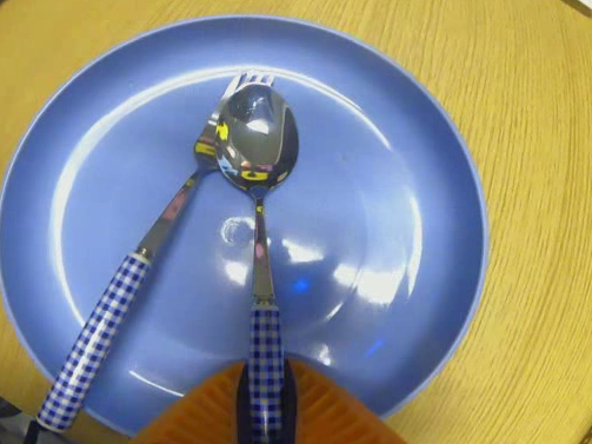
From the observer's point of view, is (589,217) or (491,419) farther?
(589,217)

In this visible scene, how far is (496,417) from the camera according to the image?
135 mm

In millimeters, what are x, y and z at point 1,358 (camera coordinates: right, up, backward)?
(-145, -82, -134)

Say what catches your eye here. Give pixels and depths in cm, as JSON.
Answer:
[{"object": "spoon", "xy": [258, 140], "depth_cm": 14.3}, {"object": "round wooden table", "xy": [566, 223], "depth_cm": 15.8}, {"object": "fork", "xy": [148, 246], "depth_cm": 13.0}, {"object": "blue plate", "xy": [378, 128], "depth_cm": 15.8}]

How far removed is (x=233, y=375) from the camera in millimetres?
124

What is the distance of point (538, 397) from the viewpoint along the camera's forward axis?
137mm

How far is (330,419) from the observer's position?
0.097 meters

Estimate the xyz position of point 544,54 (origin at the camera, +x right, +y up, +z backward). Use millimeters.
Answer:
(167, 122, -184)

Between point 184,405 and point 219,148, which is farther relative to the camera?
point 219,148

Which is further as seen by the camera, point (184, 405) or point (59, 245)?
point (59, 245)

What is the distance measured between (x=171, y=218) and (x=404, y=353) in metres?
0.109

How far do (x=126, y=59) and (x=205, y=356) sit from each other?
14.5cm

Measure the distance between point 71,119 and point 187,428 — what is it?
14.4 centimetres

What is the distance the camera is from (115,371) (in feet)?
0.415

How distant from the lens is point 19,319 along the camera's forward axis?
4.64 inches

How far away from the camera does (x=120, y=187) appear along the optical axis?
0.148m

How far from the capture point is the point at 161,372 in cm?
13.2

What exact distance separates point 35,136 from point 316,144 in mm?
120
